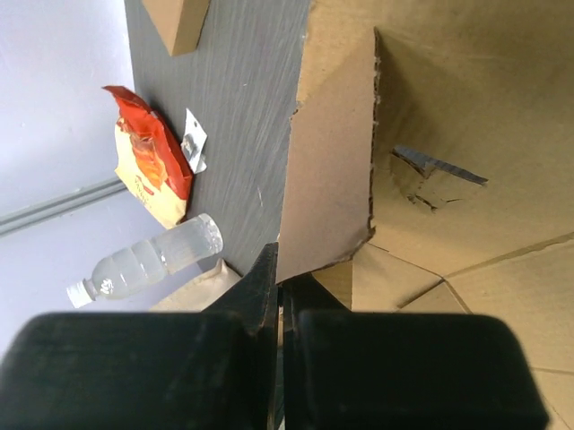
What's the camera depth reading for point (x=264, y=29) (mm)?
245mm
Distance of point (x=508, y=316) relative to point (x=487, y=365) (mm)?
201mm
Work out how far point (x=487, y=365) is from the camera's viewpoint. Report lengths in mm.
32mm
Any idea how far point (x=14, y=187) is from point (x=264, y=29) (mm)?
648mm
